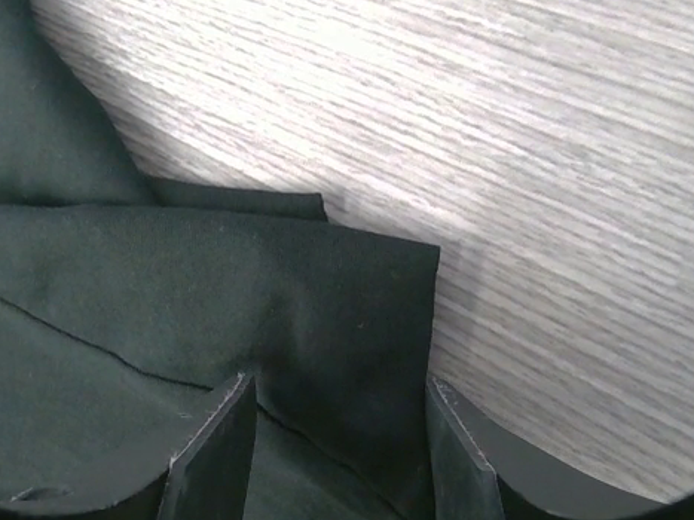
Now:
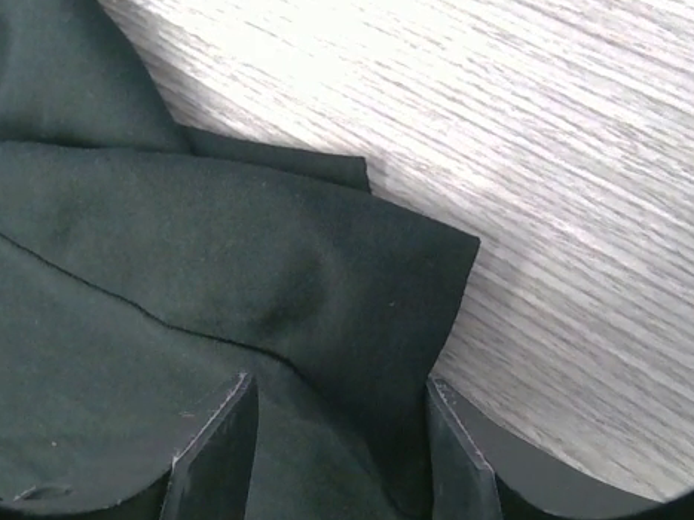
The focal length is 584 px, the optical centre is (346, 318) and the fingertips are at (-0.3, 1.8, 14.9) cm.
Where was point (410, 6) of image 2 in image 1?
[359, 45]
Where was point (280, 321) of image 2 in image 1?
[247, 362]
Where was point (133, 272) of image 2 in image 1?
[108, 322]
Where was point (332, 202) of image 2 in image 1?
[290, 236]
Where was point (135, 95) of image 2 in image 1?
[101, 152]
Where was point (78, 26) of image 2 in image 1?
[44, 90]
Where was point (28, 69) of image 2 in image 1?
[6, 134]
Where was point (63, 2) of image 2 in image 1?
[30, 69]
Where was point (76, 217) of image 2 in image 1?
[52, 273]
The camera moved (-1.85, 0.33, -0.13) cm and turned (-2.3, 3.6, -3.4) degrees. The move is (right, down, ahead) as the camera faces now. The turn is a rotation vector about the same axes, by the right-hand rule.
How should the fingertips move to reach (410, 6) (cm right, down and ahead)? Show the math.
Same point in image 1: (359, 45)
Lens distortion: small
Corrected for the turn = (359, 45) rotated by (2.3, -3.6, 3.4) degrees = (339, 16)
Parallax in x = 339 − 410 = -71 px
Pixels from centre = 339 − 346 = -7 px
Depth = (focal length × move right − pixels from centre × move ahead) ÷ parallax = (584 × (-1.85) − (-7) × (-0.13)) ÷ (-71) = (-1080.4 − 0.91) ÷ (-71) = -1081.31 ÷ (-71) = 15.2 cm
Right of the camera = (x − centre x) × depth ÷ focal length = (410 − 346) × 15.2 ÷ 584 = 1.7 cm
Down from the camera = (y − centre y) × depth ÷ focal length = (6 − 318) × 15.2 ÷ 584 = -8.1 cm
Offset = (right, down, depth) − fingertips = (1.7, -8.1, 15.2) − (-0.3, 1.8, 14.9) = (2.0, -9.9, 0.3) cm
Would the fingertips close on that exact spot? no
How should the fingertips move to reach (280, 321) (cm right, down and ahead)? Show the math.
Same point in image 1: (247, 362)
Lens distortion: small
Corrected for the turn = (247, 362) rotated by (2.3, -3.6, 3.4) degrees = (207, 332)
Parallax in x = 207 − 280 = -73 px
Pixels from centre = 207 − 346 = -139 px
Depth = (focal length × move right − pixels from centre × move ahead) ÷ parallax = (584 × (-1.85) − (-139) × (-0.13)) ÷ (-73) = (-1080.4 − 18.07) ÷ (-73) = -1098.47 ÷ (-73) = 15.0 cm
Right of the camera = (x − centre x) × depth ÷ focal length = (280 − 346) × 15.0 ÷ 584 = -1.7 cm
Down from the camera = (y − centre y) × depth ÷ focal length = (321 − 318) × 15.0 ÷ 584 = 0.1 cm
Offset = (right, down, depth) − fingertips = (-1.7, 0.1, 15.0) − (-0.3, 1.8, 14.9) = (-1.4, -1.7, 0.1) cm
Would the fingertips close on that exact spot? maybe
